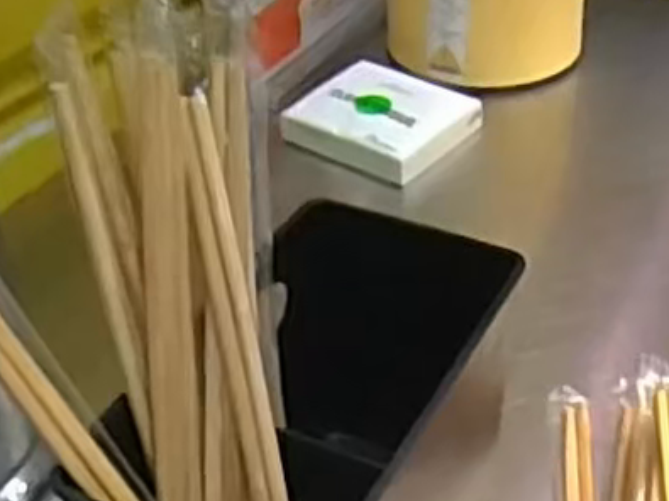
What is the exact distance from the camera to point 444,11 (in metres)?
0.770

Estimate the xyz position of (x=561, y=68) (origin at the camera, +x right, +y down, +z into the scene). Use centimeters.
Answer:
(16.0, -12.8, 81.2)

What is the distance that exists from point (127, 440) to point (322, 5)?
521 mm

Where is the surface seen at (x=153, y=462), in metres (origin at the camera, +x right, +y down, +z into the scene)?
(-0.060, 0.071, 0.389)

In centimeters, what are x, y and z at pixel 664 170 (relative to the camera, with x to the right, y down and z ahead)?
(23.6, -5.7, 82.1)

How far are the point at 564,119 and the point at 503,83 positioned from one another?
0.190 ft

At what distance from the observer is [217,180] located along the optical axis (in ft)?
1.226

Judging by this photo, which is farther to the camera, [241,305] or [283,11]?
[283,11]

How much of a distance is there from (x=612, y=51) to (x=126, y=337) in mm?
642

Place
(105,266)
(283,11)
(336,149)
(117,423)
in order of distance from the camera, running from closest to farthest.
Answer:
1. (105,266)
2. (117,423)
3. (336,149)
4. (283,11)

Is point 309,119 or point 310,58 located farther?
point 310,58

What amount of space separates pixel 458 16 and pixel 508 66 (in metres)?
0.058

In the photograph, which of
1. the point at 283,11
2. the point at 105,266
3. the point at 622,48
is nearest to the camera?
the point at 105,266

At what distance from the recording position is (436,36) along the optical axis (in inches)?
30.89

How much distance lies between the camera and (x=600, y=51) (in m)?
0.912

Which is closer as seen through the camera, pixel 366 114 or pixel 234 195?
pixel 234 195

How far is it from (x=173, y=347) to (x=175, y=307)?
1.4 centimetres

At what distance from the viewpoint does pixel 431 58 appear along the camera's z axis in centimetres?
79.4

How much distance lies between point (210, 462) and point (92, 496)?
1.88 inches

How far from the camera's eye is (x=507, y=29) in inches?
31.12

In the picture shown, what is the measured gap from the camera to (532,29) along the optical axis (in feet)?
2.602

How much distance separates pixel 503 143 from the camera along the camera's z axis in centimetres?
81.9

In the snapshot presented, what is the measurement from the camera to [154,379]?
0.375m
